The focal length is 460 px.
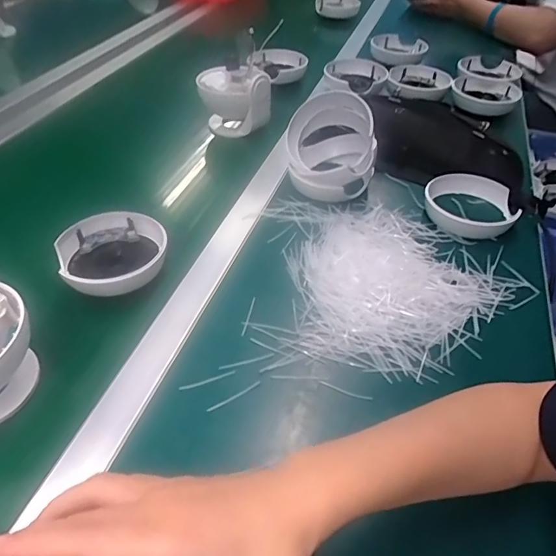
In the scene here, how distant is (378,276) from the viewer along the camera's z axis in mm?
503

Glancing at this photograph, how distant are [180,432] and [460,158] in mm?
557

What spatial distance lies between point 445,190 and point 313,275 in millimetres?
261

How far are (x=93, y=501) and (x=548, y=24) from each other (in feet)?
4.01

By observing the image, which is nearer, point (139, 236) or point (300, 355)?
point (300, 355)

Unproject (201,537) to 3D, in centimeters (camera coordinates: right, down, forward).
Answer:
(-3.4, 11.3, 20.1)

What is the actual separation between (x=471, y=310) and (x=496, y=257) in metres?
0.11

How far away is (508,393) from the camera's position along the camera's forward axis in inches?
12.88

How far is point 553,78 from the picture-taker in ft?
3.87

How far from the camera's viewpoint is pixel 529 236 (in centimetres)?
57.7

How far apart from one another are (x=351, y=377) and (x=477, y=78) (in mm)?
716

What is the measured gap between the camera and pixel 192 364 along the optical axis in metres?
0.42

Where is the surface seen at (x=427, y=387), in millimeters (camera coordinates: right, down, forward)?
(139, 101, 428)

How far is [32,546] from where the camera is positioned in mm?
190

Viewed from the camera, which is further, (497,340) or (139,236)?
(139,236)

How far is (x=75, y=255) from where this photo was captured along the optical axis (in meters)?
0.52

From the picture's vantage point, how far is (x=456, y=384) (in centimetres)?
43.5

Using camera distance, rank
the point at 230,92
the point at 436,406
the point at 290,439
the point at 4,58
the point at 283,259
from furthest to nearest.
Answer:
1. the point at 4,58
2. the point at 230,92
3. the point at 283,259
4. the point at 290,439
5. the point at 436,406

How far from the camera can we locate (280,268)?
53.0 cm

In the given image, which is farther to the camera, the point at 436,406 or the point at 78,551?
the point at 436,406

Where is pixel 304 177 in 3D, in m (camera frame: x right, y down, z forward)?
(0.036, -0.134, 0.618)

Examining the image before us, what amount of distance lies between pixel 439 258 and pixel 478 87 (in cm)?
48.0

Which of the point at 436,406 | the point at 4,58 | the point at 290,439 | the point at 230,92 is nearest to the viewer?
the point at 436,406
